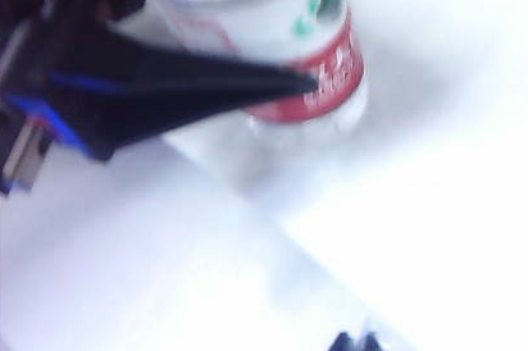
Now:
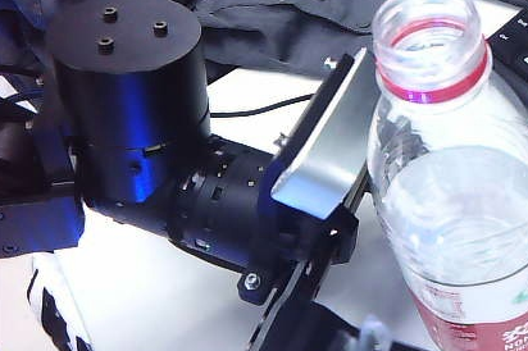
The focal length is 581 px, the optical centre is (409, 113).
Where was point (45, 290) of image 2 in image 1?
out of view
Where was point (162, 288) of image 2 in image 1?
out of view
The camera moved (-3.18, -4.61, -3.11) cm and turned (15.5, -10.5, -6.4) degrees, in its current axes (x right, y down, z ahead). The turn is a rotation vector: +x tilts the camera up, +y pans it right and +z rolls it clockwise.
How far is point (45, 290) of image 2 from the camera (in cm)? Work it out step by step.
Match in image 1: out of view, so can't triangulate
Depth ≈ 86.8 cm
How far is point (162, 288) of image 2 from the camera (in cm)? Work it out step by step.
Match in image 1: out of view, so can't triangulate
Depth ≈ 40.4 cm
